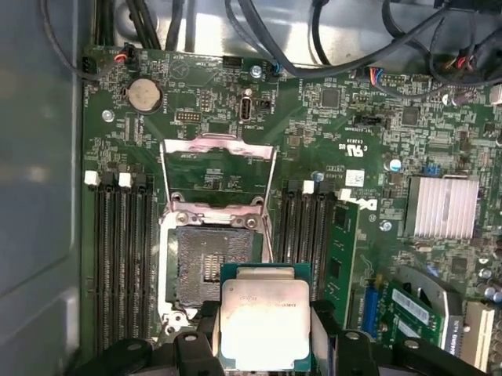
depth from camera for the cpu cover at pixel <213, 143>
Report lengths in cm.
16.3 cm

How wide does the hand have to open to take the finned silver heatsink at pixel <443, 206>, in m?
0.047 m

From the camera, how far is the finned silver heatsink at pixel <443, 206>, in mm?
212 mm

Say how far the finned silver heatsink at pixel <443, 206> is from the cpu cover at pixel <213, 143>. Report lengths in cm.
16.4 cm

